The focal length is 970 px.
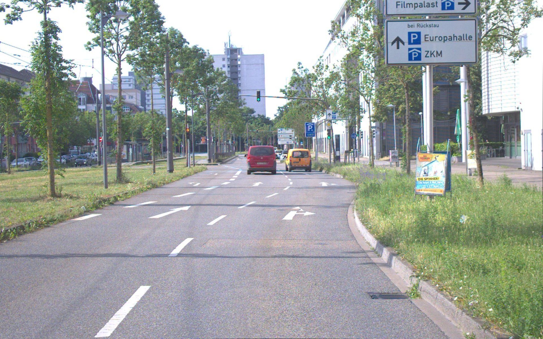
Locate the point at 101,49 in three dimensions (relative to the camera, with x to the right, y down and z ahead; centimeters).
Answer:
(-684, -473, 3948)

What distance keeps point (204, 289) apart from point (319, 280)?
1495 millimetres

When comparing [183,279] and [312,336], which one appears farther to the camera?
[183,279]

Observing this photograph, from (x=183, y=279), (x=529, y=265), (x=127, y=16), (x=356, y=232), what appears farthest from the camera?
(x=127, y=16)

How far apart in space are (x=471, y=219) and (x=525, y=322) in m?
8.93

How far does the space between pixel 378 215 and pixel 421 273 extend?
7.41 metres

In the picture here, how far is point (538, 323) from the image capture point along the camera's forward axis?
680 centimetres

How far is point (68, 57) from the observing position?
88.5 ft

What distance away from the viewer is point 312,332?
26.6ft

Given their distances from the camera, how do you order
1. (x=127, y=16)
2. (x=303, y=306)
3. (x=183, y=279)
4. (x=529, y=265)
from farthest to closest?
(x=127, y=16), (x=183, y=279), (x=529, y=265), (x=303, y=306)

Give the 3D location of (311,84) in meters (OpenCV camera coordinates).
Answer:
(3.34, -6.48, 77.81)

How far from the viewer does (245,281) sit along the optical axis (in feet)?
37.1

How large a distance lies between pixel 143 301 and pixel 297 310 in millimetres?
1604

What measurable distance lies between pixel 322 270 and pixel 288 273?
23.7 inches

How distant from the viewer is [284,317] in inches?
351

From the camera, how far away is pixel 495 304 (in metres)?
8.15

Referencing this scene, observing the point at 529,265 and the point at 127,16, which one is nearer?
the point at 529,265

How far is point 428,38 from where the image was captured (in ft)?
69.0

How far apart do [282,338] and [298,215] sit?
1459 cm

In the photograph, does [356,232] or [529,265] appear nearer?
[529,265]

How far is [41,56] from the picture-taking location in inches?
1046

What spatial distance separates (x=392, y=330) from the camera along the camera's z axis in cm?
839

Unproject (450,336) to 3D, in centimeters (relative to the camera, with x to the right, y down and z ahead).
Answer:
(152, 142, 814)
